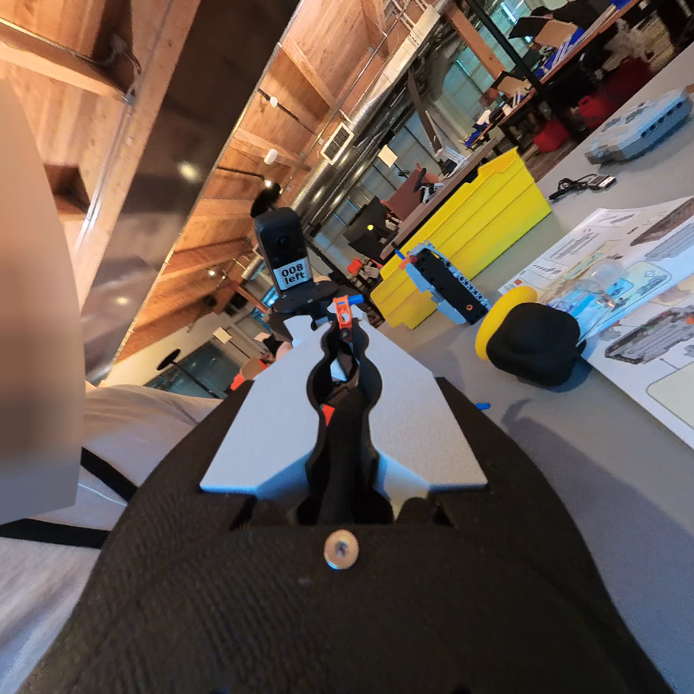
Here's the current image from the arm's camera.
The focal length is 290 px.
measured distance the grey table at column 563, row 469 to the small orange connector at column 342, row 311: 14.4 centimetres.
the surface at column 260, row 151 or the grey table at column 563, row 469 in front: The grey table at column 563, row 469.
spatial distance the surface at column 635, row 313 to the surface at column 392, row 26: 706.6 centimetres.
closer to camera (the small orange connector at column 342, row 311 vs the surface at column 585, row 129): The small orange connector at column 342, row 311.
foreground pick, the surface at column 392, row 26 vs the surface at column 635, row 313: The surface at column 635, row 313.
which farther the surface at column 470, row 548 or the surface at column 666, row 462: The surface at column 666, row 462.
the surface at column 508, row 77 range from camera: 340.6 centimetres.
